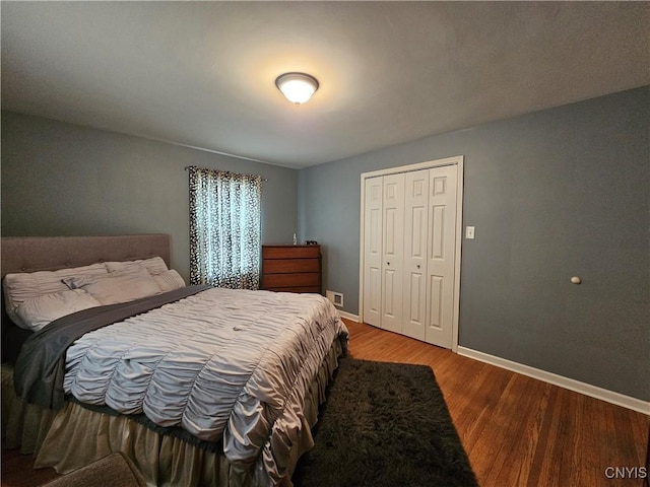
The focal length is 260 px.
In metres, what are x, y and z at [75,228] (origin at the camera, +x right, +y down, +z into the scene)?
(-2.38, -0.14, 2.44)

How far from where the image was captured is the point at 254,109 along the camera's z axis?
7.17 ft

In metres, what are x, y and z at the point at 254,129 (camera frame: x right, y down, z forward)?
(-0.73, -1.18, 2.63)

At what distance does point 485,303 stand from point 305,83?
2.53 m

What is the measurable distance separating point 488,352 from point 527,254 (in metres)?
1.02

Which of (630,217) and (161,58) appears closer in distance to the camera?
(161,58)

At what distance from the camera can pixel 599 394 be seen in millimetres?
1956

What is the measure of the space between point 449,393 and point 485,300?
3.25ft

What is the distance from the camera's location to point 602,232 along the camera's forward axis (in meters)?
1.94

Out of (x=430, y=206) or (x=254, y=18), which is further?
(x=430, y=206)

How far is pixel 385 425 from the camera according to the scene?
1660mm

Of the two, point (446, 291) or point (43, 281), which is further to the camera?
point (446, 291)

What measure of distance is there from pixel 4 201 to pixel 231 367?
2542 mm

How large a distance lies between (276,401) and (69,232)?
2.65m

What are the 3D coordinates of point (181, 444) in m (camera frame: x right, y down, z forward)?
(-0.69, 0.97, 1.23)

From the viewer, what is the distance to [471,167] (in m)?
2.58

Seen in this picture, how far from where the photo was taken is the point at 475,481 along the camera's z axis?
1.31 metres

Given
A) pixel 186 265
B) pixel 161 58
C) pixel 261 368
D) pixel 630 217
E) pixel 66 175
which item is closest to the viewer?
pixel 261 368

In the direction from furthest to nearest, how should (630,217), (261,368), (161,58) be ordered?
(630,217) > (161,58) > (261,368)

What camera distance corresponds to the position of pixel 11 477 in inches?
53.0

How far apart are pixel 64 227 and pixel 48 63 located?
1.45 m

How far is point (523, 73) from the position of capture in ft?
5.48

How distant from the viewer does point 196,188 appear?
321 centimetres
